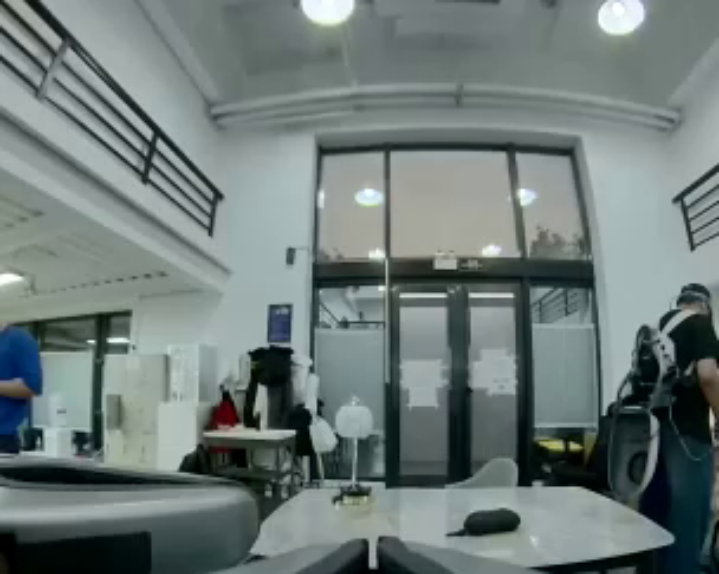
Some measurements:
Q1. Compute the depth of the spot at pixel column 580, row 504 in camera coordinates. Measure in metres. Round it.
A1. 0.9

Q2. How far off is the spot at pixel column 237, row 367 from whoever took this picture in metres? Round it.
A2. 3.7

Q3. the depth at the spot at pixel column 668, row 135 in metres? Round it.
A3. 4.1

